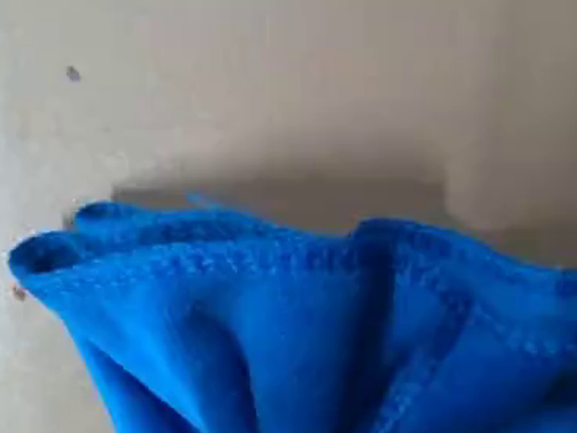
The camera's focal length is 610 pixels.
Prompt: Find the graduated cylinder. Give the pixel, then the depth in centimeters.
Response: can't see any graduated cylinder

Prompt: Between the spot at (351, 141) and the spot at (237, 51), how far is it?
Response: around 3.1 cm

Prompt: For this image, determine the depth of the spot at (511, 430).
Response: around 14.4 cm

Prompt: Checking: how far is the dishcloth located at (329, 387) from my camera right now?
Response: around 12.8 cm

